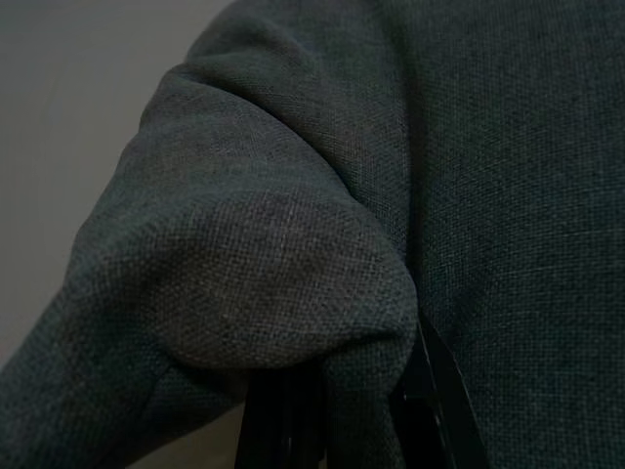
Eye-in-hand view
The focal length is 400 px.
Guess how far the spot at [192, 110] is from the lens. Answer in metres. ~0.104 metres
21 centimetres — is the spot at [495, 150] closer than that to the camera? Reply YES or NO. YES
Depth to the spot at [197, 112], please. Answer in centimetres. ~10.3 centimetres
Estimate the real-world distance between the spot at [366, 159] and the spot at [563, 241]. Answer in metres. ~0.043 metres
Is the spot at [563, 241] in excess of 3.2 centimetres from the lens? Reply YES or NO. YES
